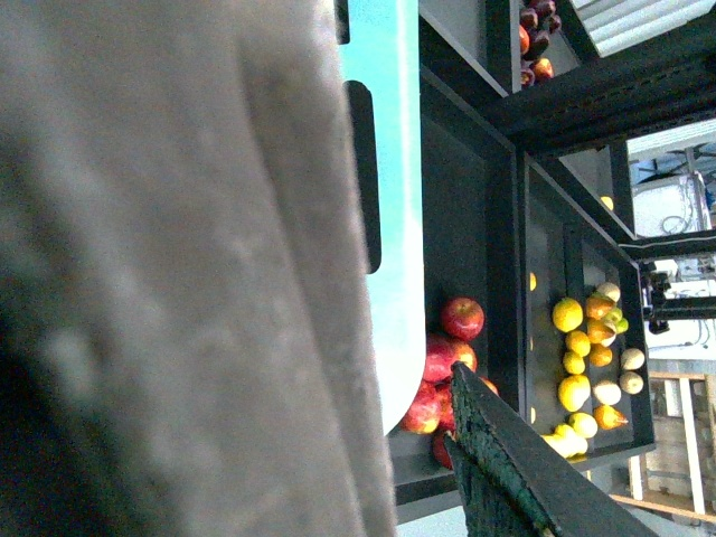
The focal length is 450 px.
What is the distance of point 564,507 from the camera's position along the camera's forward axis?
61 millimetres

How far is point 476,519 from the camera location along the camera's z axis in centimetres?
7.9

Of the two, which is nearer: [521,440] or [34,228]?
[34,228]

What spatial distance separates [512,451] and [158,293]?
5.8 centimetres

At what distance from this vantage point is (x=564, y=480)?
0.215ft

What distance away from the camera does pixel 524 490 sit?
0.214 ft

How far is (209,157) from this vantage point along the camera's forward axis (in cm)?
5.7

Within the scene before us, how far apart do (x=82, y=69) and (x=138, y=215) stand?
0.057 ft

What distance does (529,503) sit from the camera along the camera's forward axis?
0.209 feet

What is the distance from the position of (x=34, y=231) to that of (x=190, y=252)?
0.054 feet

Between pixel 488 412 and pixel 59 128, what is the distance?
0.077 metres

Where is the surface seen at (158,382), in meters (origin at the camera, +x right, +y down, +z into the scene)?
(-0.023, 0.013, 0.052)

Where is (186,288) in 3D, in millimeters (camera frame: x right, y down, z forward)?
(-21, 2, 55)

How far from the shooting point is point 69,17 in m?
0.050

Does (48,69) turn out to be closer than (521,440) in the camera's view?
Yes

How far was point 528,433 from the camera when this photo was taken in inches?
2.95

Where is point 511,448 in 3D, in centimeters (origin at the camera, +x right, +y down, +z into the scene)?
(2.5, 2.8, 7.2)

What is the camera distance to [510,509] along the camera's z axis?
6.8cm

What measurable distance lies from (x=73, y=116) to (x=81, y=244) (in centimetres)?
1.4

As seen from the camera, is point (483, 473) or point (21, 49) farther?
point (483, 473)
